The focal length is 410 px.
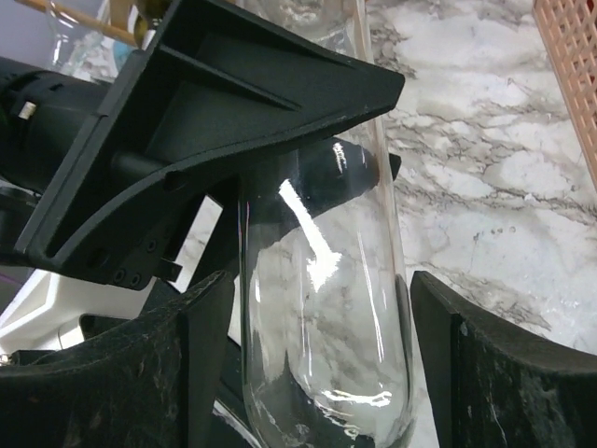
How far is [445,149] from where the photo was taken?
43.4 cm

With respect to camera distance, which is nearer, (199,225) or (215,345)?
(215,345)

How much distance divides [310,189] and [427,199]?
31.7 cm

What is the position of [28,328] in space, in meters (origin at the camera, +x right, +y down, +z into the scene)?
(-0.099, 0.038, 0.158)

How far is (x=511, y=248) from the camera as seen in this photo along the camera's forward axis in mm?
386

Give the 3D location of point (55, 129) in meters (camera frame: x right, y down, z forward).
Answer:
(-0.095, -0.037, 0.168)

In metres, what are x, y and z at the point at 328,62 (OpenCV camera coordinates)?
(0.010, -0.055, 0.137)

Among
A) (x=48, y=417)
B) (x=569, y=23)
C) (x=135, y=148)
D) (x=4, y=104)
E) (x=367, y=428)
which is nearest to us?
(x=48, y=417)

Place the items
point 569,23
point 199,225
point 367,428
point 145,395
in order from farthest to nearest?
point 199,225 > point 569,23 > point 367,428 > point 145,395

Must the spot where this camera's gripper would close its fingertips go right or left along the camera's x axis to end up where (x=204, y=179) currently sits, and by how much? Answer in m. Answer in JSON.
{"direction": "left", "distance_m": 0.040}

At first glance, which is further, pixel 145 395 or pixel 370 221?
pixel 370 221

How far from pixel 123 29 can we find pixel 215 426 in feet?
1.64

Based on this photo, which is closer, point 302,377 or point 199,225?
point 302,377

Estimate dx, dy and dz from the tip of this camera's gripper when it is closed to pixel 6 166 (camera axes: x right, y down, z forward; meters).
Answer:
(-0.133, -0.044, 0.035)

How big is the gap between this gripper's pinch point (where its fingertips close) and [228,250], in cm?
6.5

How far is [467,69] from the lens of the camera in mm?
444

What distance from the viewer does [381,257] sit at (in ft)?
0.44

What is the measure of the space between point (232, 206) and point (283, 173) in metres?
0.06

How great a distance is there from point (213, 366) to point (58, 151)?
0.358 ft

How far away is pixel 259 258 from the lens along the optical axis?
0.479 ft

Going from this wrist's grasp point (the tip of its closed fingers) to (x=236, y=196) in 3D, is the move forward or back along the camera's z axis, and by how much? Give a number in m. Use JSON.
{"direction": "forward", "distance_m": 0.054}

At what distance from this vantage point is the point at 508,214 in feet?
1.29

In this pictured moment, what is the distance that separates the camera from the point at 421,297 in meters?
0.13

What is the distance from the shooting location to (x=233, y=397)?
0.47 meters

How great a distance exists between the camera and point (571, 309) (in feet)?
1.16

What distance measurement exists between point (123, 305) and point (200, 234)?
1.160 ft

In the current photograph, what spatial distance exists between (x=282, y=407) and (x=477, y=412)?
0.224 feet
